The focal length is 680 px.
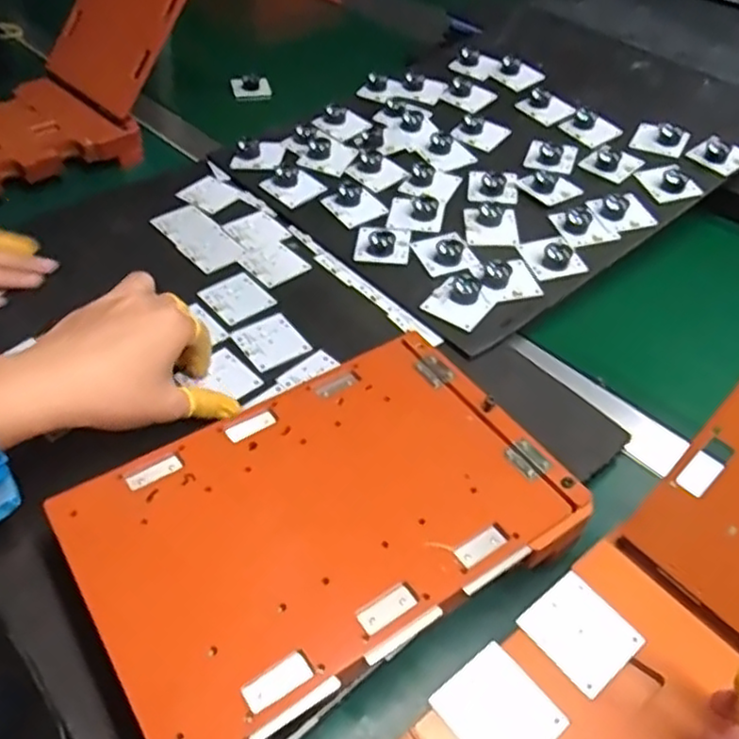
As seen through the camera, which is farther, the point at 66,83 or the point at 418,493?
the point at 66,83

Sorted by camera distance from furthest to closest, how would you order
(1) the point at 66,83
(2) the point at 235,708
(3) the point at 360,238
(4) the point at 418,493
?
1. (1) the point at 66,83
2. (3) the point at 360,238
3. (4) the point at 418,493
4. (2) the point at 235,708

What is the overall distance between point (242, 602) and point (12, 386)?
16.0cm

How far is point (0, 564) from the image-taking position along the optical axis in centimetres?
37.2

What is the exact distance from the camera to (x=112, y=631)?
0.315 meters

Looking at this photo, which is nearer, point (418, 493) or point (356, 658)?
point (356, 658)

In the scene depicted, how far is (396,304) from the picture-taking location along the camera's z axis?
53.5 cm

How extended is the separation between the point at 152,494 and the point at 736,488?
11.79 inches

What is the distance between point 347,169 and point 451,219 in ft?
0.405

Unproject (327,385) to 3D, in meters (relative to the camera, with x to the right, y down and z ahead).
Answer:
(-0.026, 0.010, 0.425)

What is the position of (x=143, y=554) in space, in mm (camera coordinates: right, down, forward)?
(-114, 93, 343)

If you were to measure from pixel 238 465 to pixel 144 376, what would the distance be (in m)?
0.073

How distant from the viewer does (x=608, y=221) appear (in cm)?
58.9

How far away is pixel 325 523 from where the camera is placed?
1.167 feet

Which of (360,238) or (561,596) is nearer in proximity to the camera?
(561,596)

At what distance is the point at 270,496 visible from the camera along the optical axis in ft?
1.203

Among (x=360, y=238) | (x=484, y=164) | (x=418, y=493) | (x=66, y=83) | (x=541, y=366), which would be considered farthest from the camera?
(x=66, y=83)

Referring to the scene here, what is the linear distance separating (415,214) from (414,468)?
0.937ft

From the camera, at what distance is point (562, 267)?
553 mm

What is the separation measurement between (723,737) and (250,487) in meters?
0.246

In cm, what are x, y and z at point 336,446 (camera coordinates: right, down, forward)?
(-1.9, 4.4, 39.4)

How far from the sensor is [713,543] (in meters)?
0.342

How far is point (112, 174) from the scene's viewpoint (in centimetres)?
68.6
